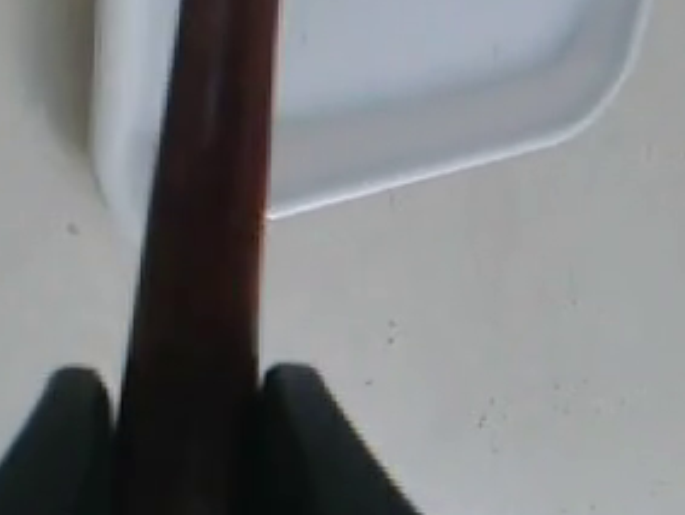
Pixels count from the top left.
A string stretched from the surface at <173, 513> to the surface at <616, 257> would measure 36.9 cm.
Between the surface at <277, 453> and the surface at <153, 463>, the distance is 1.4 cm.
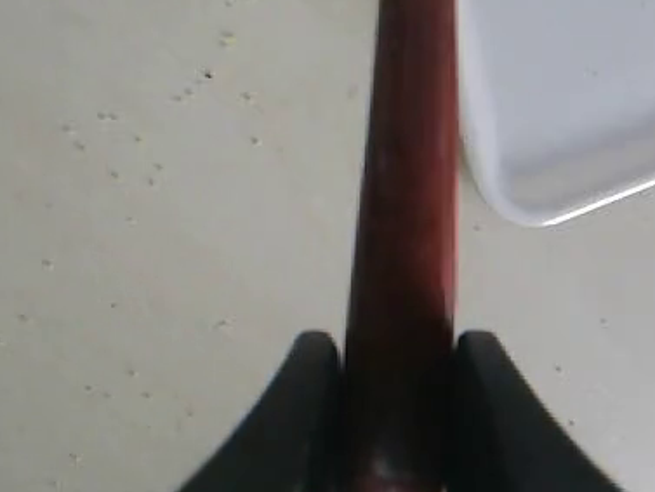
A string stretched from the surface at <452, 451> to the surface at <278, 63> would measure 20.4 cm.
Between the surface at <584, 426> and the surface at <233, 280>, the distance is 16.9 cm.
